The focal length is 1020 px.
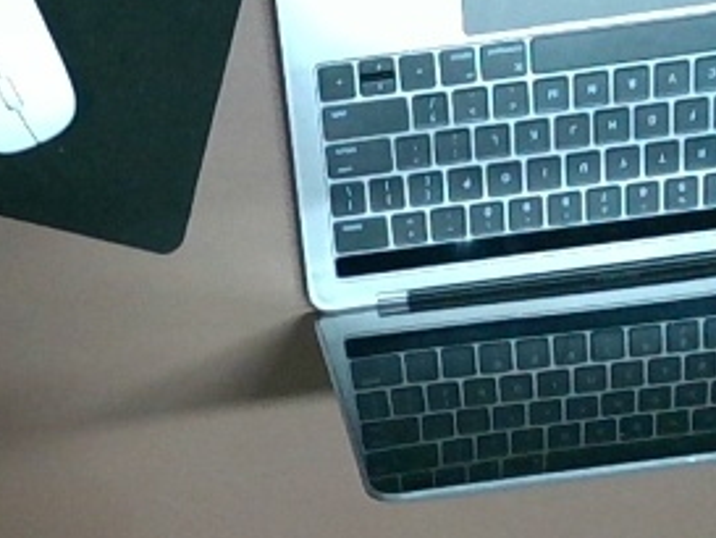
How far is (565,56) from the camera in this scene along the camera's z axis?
0.493m

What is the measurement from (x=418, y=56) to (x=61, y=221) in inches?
7.31

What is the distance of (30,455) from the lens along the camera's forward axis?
509 mm

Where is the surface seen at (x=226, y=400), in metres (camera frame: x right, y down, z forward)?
(-0.068, 0.067, 0.517)

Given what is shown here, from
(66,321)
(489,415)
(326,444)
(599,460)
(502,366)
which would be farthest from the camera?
(326,444)

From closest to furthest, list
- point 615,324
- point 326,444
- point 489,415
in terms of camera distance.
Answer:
point 489,415 → point 615,324 → point 326,444

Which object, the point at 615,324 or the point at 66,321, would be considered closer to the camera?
the point at 615,324

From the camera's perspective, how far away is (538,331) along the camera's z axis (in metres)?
0.459

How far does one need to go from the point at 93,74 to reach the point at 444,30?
0.536ft

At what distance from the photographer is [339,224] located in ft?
1.630

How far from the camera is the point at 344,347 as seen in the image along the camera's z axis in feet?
1.507

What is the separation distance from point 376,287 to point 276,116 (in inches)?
3.80

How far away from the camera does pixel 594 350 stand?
42.9 centimetres

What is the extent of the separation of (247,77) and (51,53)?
0.301ft

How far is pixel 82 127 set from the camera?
0.472m

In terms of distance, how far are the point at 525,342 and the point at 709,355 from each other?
0.072 meters

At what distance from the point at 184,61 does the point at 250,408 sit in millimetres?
177

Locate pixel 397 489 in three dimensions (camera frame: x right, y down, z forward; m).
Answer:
(0.011, 0.068, 0.316)

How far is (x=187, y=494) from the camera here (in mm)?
527

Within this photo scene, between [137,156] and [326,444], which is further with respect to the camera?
[326,444]

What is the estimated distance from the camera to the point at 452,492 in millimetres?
314

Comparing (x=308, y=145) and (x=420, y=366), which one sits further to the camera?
(x=308, y=145)

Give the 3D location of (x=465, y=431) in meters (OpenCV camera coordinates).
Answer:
(0.036, 0.056, 0.354)
